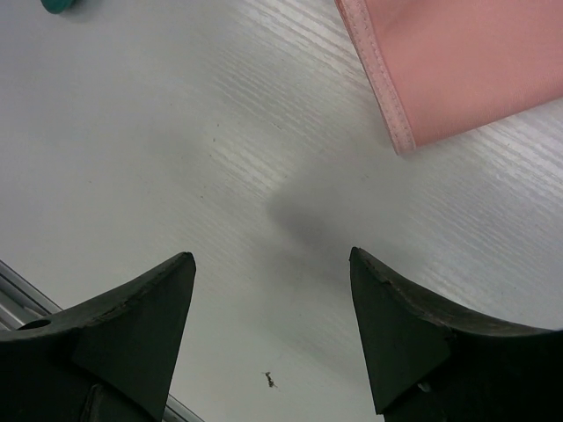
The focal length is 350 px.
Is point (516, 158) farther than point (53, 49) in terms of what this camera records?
No

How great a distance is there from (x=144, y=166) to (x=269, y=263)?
0.316ft

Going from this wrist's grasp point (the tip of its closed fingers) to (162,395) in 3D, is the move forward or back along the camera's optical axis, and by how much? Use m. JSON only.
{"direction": "back", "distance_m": 0.039}

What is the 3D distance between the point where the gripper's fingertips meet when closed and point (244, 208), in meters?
0.06

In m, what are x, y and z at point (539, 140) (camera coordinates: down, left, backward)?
(-0.032, -0.113, -0.151)

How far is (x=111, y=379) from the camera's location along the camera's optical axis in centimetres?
7.8

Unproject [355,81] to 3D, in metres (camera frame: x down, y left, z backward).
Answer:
(-0.063, -0.035, -0.166)

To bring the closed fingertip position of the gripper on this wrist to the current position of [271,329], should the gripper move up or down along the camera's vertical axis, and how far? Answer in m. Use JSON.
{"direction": "down", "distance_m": 0.053}

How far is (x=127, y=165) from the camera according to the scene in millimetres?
215

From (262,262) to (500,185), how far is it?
130 mm

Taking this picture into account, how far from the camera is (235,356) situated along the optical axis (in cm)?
23.2

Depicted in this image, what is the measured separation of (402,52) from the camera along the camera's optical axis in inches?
5.42

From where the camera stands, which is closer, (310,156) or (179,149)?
(310,156)

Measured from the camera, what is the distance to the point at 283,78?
0.574 feet

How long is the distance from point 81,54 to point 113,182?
0.08 metres

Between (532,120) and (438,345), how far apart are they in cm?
13.4

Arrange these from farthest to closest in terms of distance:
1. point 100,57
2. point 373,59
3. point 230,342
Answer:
1. point 230,342
2. point 100,57
3. point 373,59

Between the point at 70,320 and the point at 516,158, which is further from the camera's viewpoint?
the point at 516,158

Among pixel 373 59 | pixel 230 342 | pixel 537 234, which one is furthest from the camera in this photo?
pixel 230 342

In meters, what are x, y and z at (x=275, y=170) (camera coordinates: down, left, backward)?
(-0.024, 0.004, -0.189)

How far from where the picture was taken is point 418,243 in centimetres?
17.8

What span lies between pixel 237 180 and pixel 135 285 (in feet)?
0.34

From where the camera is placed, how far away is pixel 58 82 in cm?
21.3

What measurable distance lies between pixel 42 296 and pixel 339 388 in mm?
235

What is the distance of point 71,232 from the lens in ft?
0.80

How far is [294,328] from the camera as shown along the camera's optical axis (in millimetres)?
213

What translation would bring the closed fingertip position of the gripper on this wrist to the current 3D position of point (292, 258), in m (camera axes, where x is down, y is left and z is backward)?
(0.007, -0.011, -0.051)
